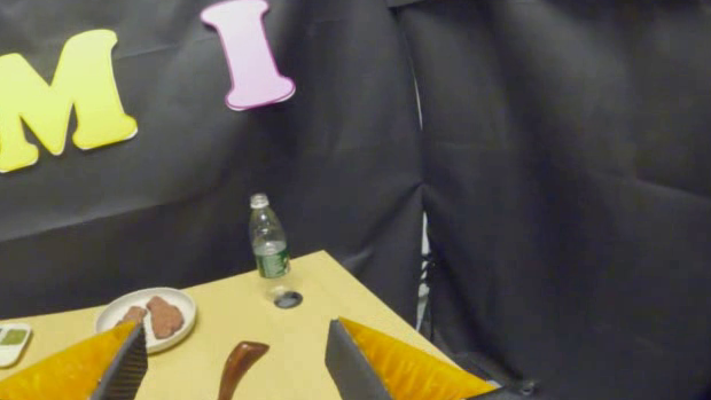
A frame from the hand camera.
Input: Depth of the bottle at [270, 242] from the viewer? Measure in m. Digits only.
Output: 0.620
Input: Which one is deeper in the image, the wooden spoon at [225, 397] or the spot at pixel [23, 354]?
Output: spot at pixel [23, 354]
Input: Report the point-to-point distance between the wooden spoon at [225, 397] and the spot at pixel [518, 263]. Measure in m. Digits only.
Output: 0.805
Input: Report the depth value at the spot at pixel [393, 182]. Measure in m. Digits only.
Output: 1.057
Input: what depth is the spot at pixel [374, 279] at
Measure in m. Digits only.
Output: 1.126
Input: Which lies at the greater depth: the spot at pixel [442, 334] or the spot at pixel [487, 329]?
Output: spot at pixel [442, 334]
